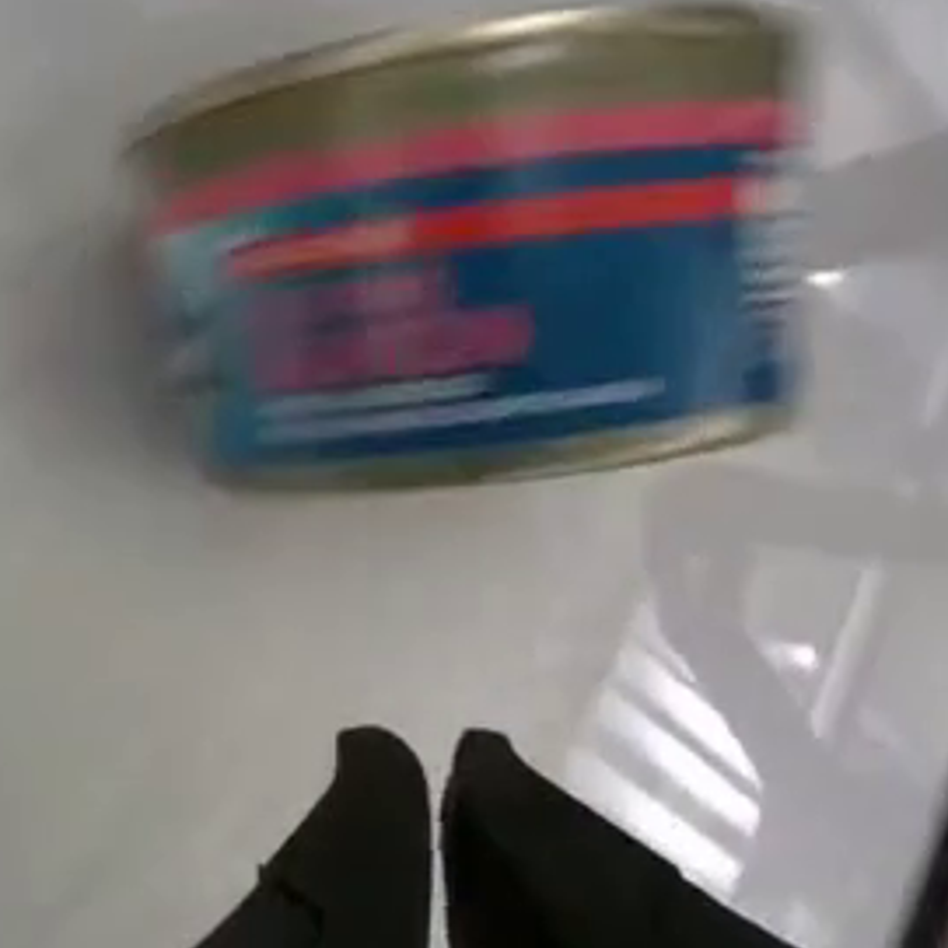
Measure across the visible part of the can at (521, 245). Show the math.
Actual size ≈ 7.2 cm
Opposite edges: (158, 283), (770, 219)
Size in the image = √((770 - 158)² + (283 - 219)²) = 615 px
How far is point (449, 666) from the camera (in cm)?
20.2
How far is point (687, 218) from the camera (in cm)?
12.3
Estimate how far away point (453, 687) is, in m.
0.202
